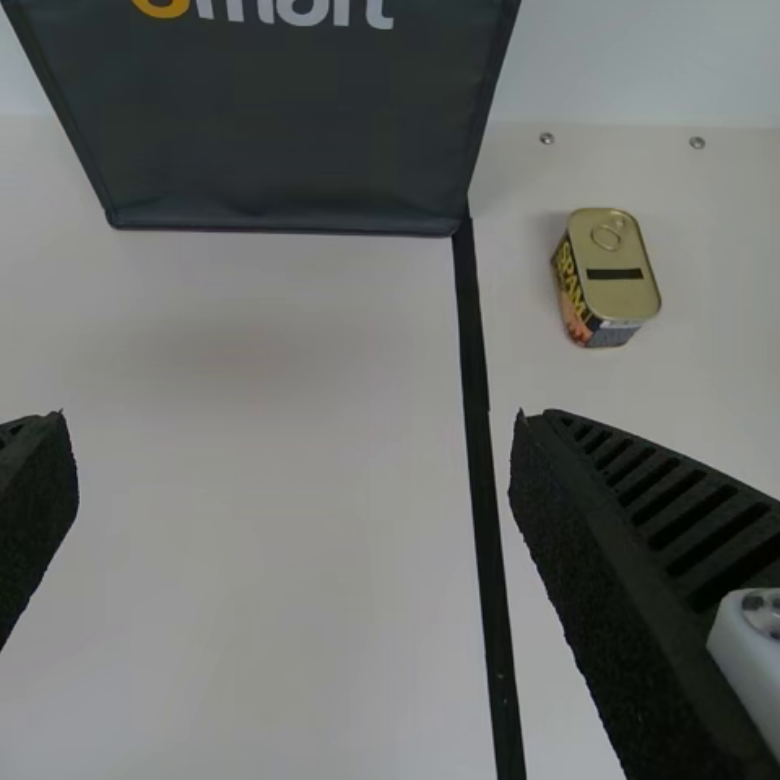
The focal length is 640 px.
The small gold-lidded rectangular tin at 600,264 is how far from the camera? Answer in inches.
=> It's roughly 18.4in from the lens.
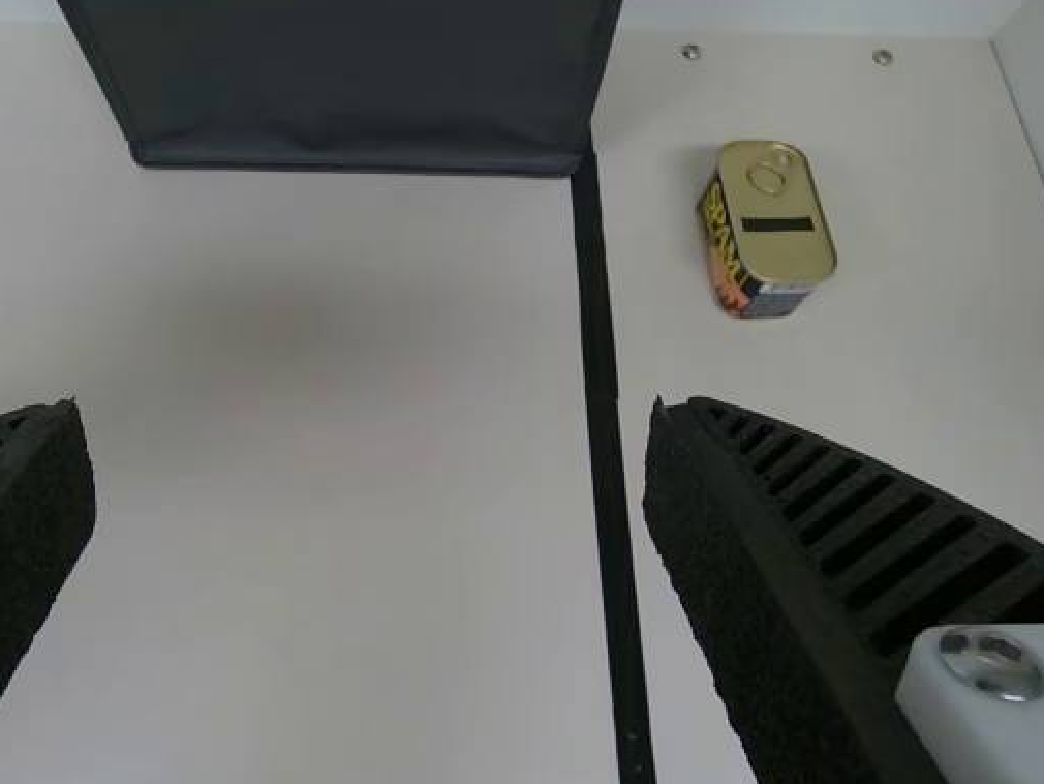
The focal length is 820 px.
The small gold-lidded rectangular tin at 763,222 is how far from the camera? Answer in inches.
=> It's roughly 18.3in from the lens.
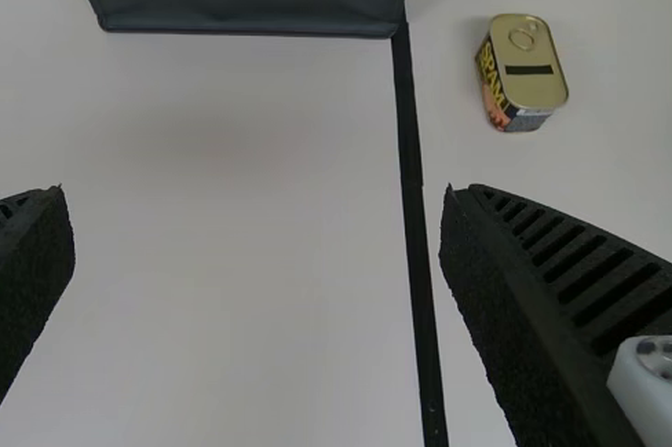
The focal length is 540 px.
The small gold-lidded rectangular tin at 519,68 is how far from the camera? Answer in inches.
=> It's roughly 18.3in from the lens.
